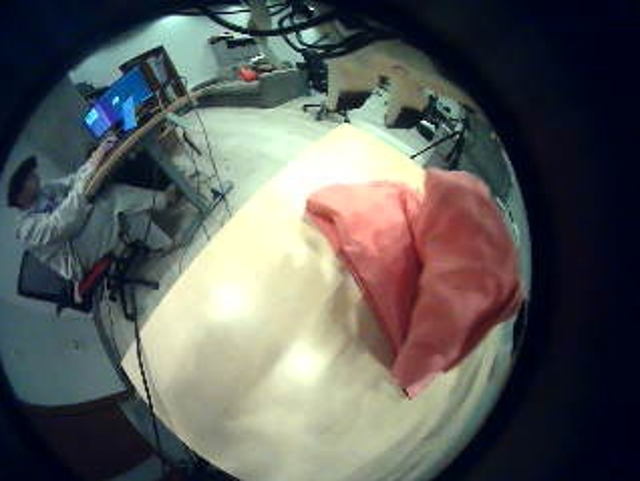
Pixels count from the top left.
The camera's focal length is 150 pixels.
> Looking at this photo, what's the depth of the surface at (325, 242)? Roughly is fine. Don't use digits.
eight inches
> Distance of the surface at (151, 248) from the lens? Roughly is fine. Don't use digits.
twenty-three inches
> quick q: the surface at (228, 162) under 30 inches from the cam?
no
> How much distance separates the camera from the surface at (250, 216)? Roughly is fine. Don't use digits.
eight inches
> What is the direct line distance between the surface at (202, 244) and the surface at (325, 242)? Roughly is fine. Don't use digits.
forty-two inches
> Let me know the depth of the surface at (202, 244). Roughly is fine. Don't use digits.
thirty-four inches
